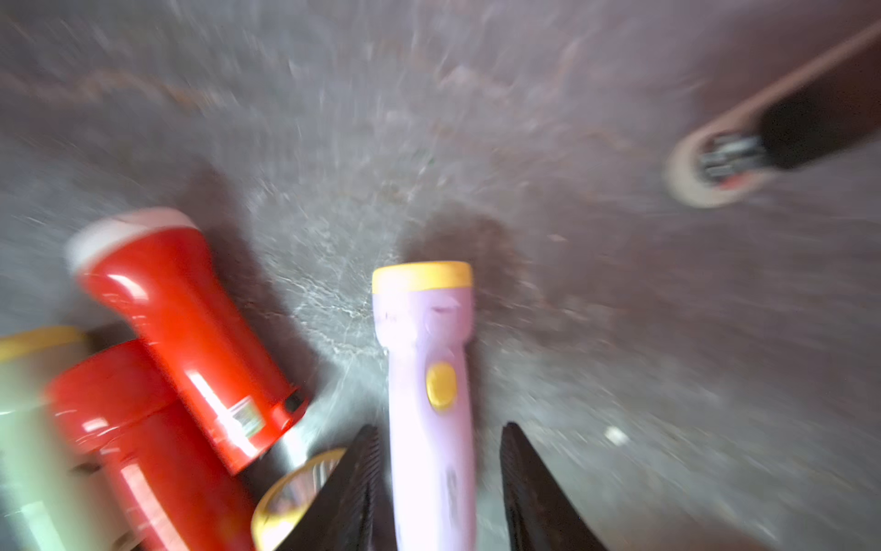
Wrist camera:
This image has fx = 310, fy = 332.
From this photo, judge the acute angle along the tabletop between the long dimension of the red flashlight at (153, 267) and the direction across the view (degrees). ~56°.
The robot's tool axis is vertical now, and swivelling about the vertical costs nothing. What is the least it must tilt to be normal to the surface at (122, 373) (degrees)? ~39°.
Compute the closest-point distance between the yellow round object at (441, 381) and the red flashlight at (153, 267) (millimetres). ~66 millimeters.
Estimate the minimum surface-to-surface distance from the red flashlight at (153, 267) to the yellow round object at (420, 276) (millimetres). ~62 millimeters.
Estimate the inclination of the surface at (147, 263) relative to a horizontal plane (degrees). ~35°.
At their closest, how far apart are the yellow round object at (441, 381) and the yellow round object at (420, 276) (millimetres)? ~28 millimeters.
